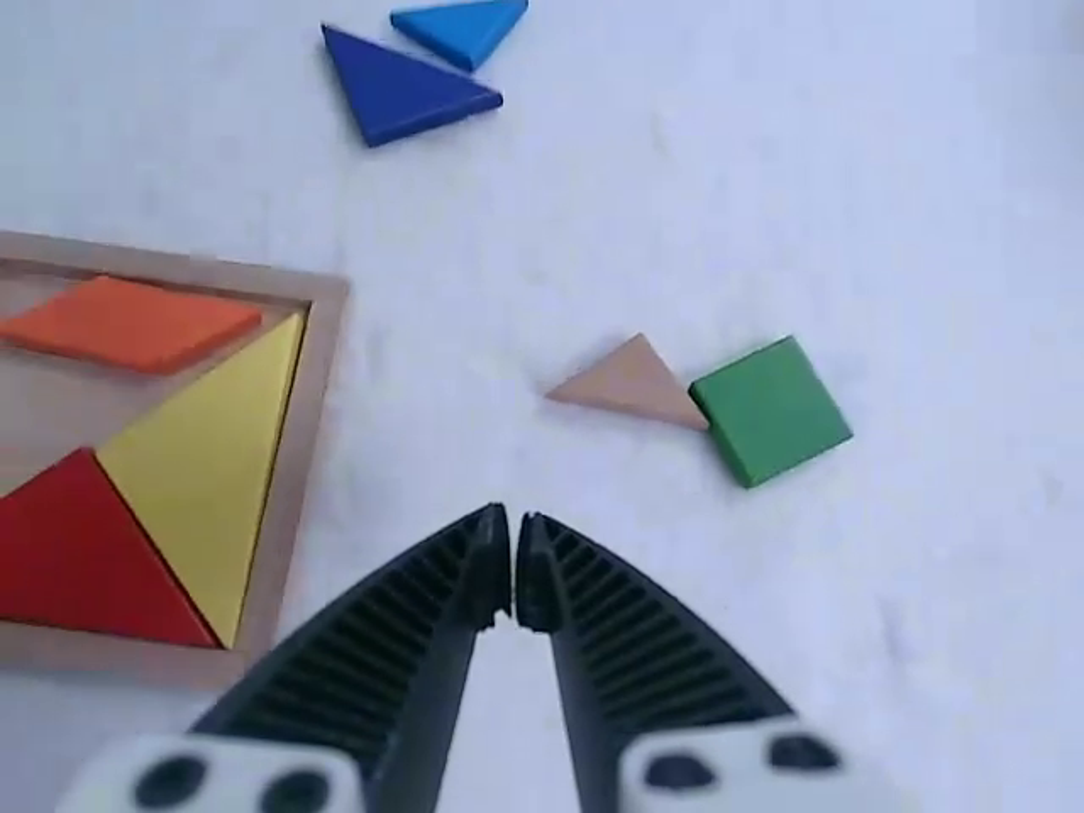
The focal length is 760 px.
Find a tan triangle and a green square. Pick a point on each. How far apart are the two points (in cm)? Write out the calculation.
Tan triangle: at (630, 381), depth ≈ 22.3 cm
Green square: at (771, 412), depth ≈ 22.2 cm
Offset across the image ≈ 4.2 cm
Depth offset = 22.3 - 22.2 = 0.1 cm
Straight-line distance = √(offset across the image² + depth offset²) = √(4.2² + 0.1²) = 4.2 cm
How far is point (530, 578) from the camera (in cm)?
11.4
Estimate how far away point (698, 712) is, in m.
0.083
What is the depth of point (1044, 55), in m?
0.265
